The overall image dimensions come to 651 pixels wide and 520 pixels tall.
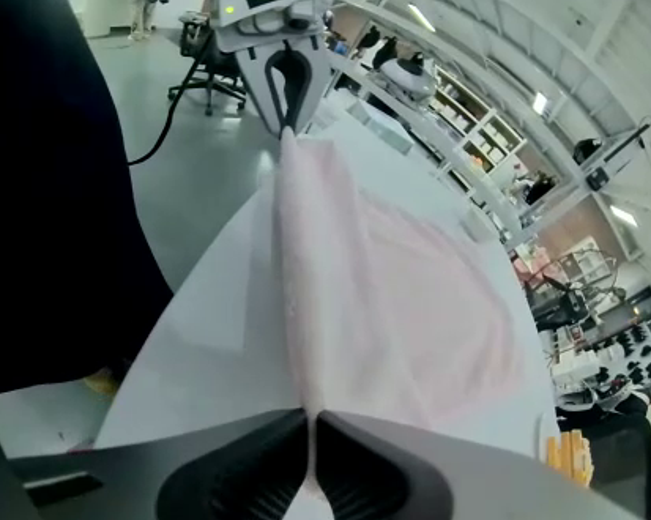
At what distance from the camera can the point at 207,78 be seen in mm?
1721

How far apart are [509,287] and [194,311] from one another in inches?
25.42

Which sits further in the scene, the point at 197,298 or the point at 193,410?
the point at 197,298

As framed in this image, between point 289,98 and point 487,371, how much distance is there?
0.415 m

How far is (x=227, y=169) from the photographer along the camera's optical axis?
1.423 metres

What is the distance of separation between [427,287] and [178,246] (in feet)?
3.526

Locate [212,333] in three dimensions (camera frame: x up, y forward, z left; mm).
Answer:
(-49, 146, 77)

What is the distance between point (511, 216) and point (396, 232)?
128.2 centimetres

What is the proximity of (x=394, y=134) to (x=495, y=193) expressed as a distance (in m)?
1.409

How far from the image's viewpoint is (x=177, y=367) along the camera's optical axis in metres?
0.122

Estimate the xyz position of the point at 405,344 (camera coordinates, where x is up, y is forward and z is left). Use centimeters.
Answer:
(-8.0, 21.4, -7.9)

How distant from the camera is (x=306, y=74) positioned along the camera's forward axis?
0.220 meters

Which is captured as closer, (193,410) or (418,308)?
(193,410)

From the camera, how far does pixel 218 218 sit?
1.185 metres

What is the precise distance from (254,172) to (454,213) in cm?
133.5

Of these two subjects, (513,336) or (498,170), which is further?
(498,170)

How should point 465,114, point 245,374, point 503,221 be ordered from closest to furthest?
point 245,374
point 503,221
point 465,114

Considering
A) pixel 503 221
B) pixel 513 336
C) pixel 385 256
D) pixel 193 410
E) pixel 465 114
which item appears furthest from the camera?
pixel 465 114

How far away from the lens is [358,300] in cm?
21.3

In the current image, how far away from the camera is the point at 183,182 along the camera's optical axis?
3.949 ft

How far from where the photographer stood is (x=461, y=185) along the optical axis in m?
4.749

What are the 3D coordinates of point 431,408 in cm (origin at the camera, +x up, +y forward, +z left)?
(-13.6, 18.6, -10.1)

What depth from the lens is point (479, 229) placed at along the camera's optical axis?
0.512m
